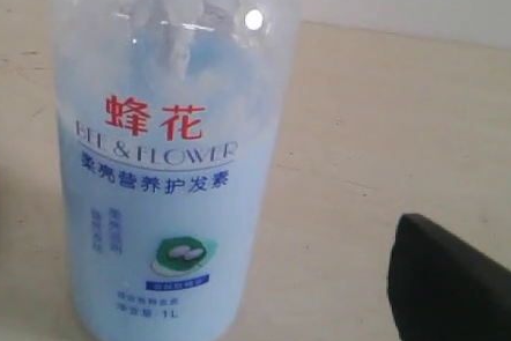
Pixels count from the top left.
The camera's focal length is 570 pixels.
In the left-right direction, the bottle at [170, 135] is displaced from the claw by 0.5 centimeters left.
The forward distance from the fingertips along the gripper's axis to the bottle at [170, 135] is 6.0 centimeters.
